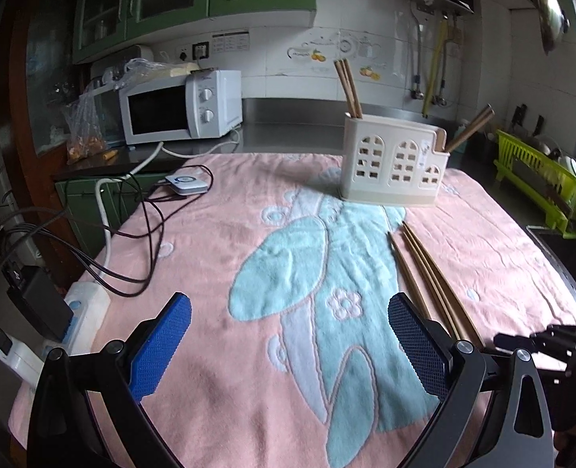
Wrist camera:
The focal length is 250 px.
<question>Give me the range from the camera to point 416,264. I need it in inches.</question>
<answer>11.2 inches</answer>
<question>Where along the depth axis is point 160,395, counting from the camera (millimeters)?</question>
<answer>149 millimeters</answer>
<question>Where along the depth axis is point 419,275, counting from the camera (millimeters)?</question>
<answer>270 millimeters</answer>
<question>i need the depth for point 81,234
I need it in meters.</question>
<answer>0.844 meters</answer>
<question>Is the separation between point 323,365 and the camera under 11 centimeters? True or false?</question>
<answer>false</answer>
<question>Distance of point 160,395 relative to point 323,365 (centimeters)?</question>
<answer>14.1 centimeters</answer>
